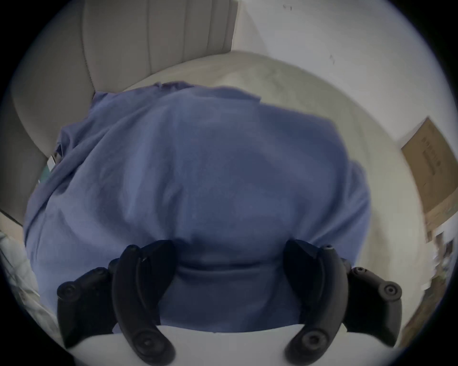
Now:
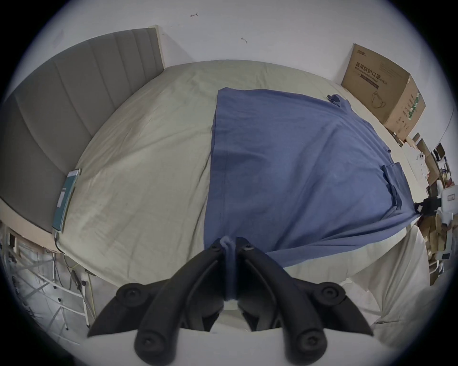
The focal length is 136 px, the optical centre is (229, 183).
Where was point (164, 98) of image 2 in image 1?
[230, 86]
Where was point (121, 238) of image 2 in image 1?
out of view
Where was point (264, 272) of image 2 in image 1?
on the gripper
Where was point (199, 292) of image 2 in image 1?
on the gripper
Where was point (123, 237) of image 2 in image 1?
out of view
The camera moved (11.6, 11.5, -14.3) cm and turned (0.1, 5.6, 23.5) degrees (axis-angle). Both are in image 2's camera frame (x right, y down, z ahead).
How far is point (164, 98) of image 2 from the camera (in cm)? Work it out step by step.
Same point in image 1: (230, 86)
Lens distortion: too large to triangulate
Depth: about 34.0 cm
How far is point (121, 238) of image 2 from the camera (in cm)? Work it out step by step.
Same point in image 1: out of view, so can't triangulate
Depth: about 14.0 cm
